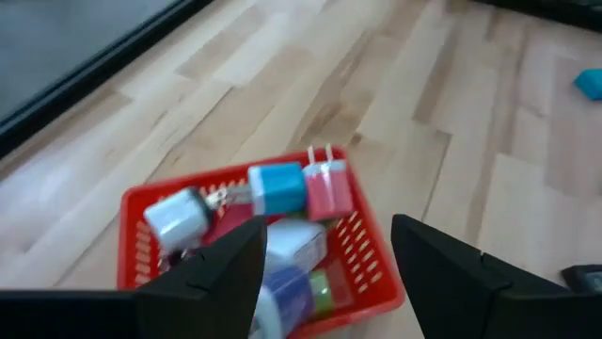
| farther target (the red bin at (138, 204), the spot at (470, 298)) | red bin at (138, 204) |
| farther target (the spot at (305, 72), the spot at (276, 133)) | spot at (305, 72) |
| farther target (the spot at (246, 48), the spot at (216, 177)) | spot at (246, 48) |
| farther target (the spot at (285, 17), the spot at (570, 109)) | spot at (285, 17) |
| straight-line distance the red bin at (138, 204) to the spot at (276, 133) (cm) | 14.3 |
